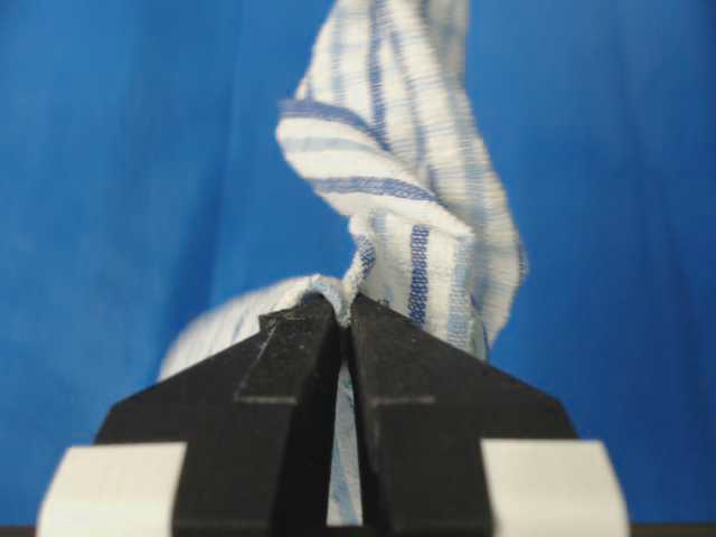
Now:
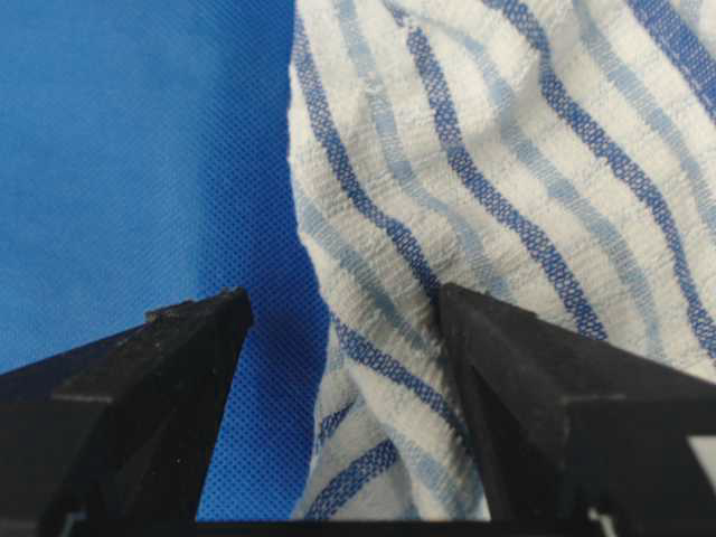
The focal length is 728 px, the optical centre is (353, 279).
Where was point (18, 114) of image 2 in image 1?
[40, 356]
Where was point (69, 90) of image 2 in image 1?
[67, 347]
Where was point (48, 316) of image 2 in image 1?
[41, 449]
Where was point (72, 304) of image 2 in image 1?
[54, 444]
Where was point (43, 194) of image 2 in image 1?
[47, 393]
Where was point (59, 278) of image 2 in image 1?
[50, 431]
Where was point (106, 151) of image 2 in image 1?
[81, 375]
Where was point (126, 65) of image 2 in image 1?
[95, 338]
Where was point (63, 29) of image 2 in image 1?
[67, 321]
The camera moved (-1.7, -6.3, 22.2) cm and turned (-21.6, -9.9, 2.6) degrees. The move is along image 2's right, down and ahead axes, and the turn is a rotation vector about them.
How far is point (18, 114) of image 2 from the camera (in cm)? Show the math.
In image 1: (40, 356)
Lens distortion: small
Without the rotation = (40, 356) rotated by (21.6, 9.9, -2.6) degrees = (172, 90)
Shift in x = 172 - 18 = 154 px
Pixels from centre = 172 - 353 = -181 px
Depth = (focal length * move right - pixels from centre * move ahead) / shift = (728 * (-1.7) - (-181) * 22.2) / 154 = (-1237.6 - (-4018.2)) / 154 = 2780.6 / 154 = 18.1 cm
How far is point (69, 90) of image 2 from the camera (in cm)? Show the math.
In image 1: (67, 347)
Lens distortion: small
Without the rotation = (67, 347) rotated by (21.6, 9.9, -2.6) degrees = (196, 80)
Shift in x = 196 - 69 = 127 px
Pixels from centre = 196 - 353 = -157 px
Depth = (focal length * move right - pixels from centre * move ahead) / shift = (728 * (-1.7) - (-157) * 22.2) / 127 = (-1237.6 - (-3485.4)) / 127 = 2247.8 / 127 = 17.7 cm
